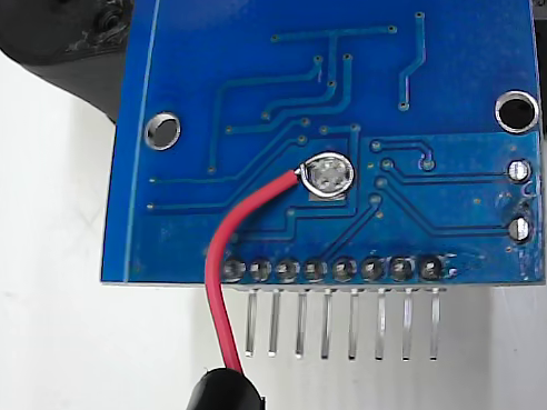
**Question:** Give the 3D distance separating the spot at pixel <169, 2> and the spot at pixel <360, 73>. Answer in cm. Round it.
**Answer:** 5 cm

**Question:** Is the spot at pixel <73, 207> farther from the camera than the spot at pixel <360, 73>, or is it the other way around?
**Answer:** the spot at pixel <73, 207>

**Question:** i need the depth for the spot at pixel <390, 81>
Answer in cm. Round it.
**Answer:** 15 cm

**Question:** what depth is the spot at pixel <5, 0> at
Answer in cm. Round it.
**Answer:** 19 cm

